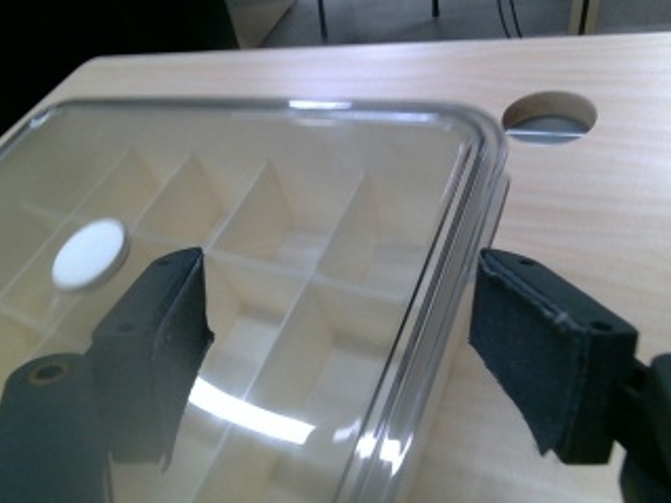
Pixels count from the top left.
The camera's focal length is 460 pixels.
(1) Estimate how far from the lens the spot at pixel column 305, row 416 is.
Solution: About 7.9 inches
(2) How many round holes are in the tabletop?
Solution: There is one round hole in the tabletop.
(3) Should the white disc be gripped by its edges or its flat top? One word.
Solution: Edges
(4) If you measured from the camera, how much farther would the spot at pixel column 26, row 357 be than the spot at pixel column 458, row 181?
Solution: About 3.5 inches
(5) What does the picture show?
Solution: A robot gripper's two dark fingers are over a wooden table holding a divided container with a clear lid and a white disc on top.
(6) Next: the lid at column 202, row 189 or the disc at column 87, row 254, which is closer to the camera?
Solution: The disc
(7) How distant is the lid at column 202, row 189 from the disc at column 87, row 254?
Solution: About 4.1 inches
